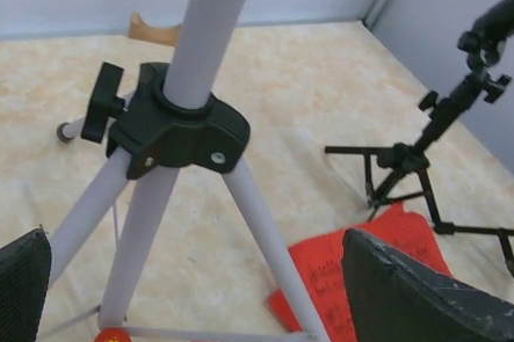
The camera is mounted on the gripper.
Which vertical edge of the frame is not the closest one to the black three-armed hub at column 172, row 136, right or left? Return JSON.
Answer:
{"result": "right"}
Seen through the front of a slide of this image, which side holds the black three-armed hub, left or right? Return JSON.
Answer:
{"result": "left"}
